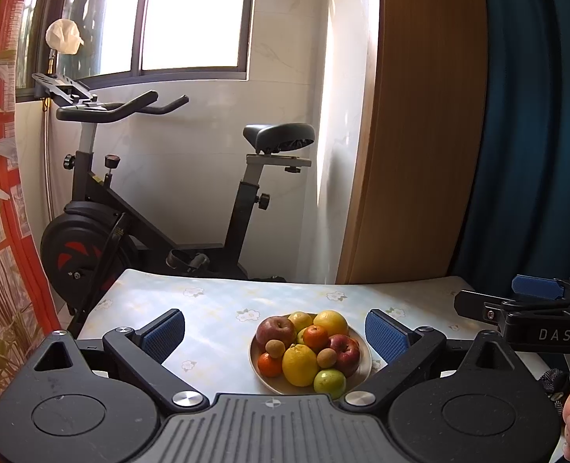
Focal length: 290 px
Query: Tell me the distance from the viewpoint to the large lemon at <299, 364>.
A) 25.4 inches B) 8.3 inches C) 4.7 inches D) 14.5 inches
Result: D
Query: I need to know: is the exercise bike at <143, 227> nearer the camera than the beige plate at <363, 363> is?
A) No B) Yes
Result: A
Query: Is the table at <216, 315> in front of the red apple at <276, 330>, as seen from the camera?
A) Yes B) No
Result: B
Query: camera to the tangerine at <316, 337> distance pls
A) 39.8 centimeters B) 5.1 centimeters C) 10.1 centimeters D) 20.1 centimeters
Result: A
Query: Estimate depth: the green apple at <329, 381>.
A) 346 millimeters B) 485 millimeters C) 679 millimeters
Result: A
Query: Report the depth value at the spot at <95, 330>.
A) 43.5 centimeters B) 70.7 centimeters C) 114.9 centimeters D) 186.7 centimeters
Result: A
